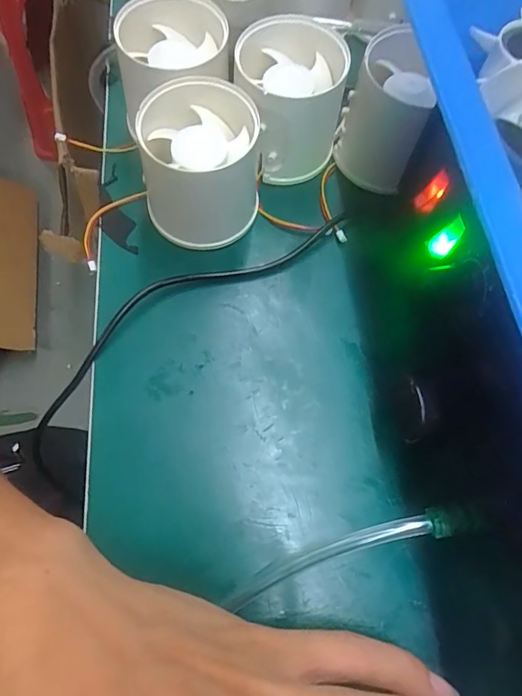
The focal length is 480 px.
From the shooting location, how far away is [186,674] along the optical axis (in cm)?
13.4

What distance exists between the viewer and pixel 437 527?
173mm

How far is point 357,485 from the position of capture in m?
0.200

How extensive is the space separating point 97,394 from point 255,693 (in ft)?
0.414

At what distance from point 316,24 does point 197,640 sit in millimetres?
260

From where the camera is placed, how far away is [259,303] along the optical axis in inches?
8.96

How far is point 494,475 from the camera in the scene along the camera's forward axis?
0.185m

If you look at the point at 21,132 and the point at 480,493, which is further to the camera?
the point at 21,132

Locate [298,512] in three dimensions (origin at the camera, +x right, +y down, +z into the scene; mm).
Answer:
(15, 67, 194)

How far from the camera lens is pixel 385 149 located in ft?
0.772

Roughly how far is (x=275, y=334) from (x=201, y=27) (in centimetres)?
15.4

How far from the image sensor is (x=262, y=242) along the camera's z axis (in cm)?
23.8

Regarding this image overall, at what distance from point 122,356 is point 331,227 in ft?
0.389

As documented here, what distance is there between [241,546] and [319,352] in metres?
0.090

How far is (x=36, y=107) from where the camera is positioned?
1059 millimetres

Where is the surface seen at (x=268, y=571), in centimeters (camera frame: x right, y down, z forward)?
(0.3, 8.6, 18.5)

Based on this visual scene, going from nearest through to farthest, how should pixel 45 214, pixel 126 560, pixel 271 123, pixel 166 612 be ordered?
1. pixel 166 612
2. pixel 126 560
3. pixel 271 123
4. pixel 45 214

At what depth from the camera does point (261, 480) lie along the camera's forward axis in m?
0.197

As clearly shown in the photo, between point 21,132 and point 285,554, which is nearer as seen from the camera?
point 285,554

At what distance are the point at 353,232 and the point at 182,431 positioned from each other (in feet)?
0.434

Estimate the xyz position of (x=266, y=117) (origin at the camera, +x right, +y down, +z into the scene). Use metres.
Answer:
(0.003, -0.103, 0.217)

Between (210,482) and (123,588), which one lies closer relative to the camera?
(123,588)

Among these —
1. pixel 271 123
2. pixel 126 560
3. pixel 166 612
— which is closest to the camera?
pixel 166 612
